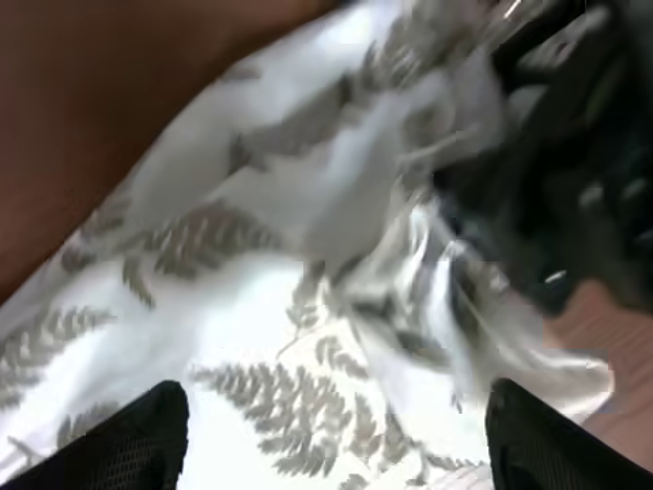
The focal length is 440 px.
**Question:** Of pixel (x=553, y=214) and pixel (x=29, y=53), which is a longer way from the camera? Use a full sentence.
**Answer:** For pixel (x=553, y=214) versus pixel (x=29, y=53), the deeper object is pixel (x=29, y=53).

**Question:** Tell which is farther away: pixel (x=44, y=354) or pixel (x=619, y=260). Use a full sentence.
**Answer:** Comparing pixel (x=44, y=354) with pixel (x=619, y=260), the object at greater depth is pixel (x=44, y=354).

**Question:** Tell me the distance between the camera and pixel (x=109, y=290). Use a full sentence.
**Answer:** The scene depth at pixel (x=109, y=290) is 6.1 inches.

